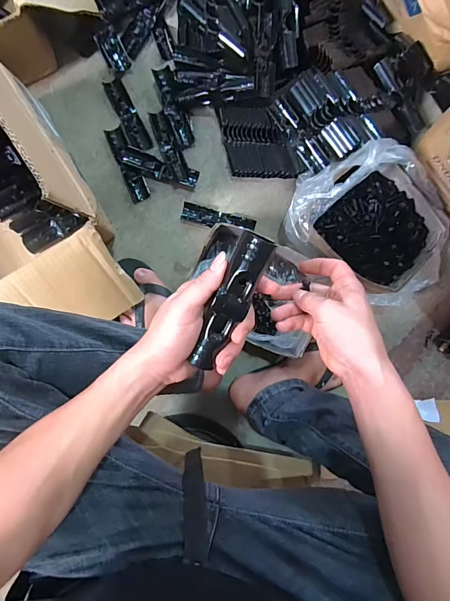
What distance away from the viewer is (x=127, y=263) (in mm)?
614

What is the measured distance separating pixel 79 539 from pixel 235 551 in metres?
0.157

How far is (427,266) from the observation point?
60.0 cm

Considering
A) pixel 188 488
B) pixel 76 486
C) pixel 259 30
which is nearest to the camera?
pixel 76 486

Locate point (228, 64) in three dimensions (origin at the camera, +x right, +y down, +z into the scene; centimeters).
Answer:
(0.5, -39.4, 60.7)

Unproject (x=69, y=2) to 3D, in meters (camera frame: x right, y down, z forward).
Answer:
(-0.229, -0.438, 0.531)

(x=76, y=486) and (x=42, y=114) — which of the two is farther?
(x=42, y=114)

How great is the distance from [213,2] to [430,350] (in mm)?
692

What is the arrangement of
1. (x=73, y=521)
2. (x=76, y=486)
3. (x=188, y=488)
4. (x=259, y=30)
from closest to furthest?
(x=76, y=486)
(x=73, y=521)
(x=188, y=488)
(x=259, y=30)

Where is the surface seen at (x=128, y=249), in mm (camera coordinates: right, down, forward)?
(-171, -91, 643)

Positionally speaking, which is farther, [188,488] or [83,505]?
[188,488]

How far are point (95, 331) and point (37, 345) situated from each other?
0.076m

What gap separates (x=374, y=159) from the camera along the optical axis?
19.66 inches

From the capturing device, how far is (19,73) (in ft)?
1.924

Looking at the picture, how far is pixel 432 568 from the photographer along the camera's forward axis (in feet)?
0.960

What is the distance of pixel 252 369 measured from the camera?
0.648 meters

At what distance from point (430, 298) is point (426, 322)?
43mm

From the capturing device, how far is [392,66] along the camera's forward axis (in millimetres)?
625

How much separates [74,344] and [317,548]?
330 millimetres

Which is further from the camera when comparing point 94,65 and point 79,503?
point 94,65

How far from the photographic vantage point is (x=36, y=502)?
0.953 ft

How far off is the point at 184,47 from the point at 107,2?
13.8cm

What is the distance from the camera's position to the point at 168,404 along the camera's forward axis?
0.651 meters
